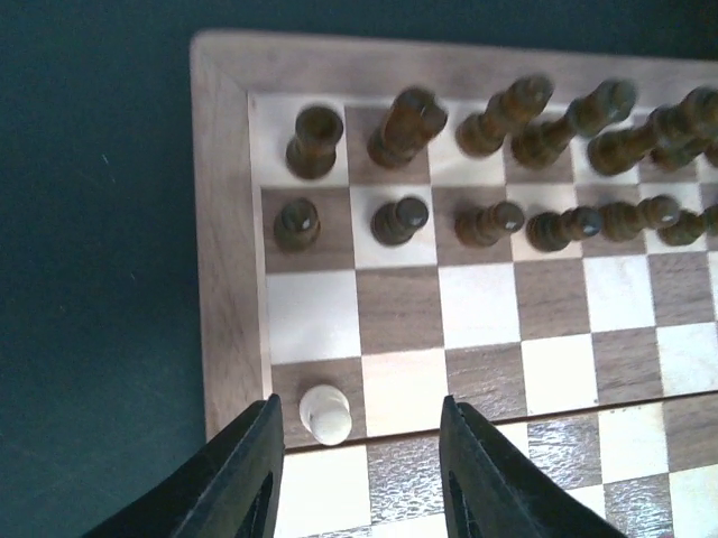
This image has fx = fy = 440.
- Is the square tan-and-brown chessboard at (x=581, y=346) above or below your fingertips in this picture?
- above
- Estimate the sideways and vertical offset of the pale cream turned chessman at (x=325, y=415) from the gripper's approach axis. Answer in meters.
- 0.011 meters to the left / 0.020 meters down
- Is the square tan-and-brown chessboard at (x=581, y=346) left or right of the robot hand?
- right
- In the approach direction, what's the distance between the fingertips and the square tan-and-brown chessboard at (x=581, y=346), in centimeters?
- ~6.9 centimeters
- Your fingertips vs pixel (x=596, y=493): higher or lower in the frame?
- higher
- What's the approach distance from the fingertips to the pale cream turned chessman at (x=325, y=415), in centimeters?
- ~2.4 centimeters
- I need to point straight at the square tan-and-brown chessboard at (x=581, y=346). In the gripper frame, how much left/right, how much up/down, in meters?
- 0.084 meters to the right / 0.028 meters down
